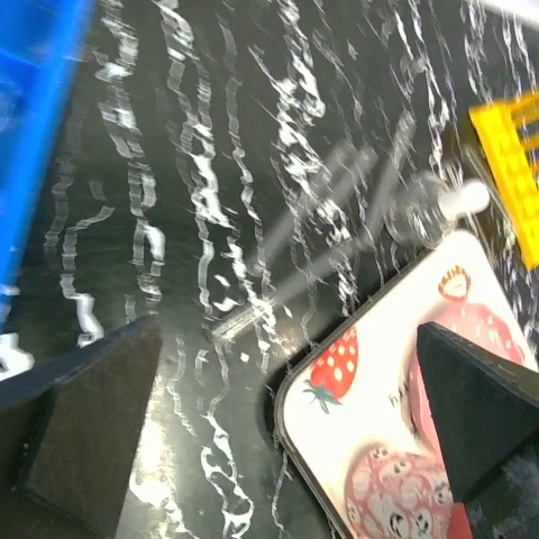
Input: To find the strawberry tray located at x=355, y=426 in a copy of this photo flipped top-to-bottom, should you look on the left or right?
Output: right
Input: If the wrist turned the camera away from the strawberry tray located at x=355, y=426, would it be turning right or left?
Output: left
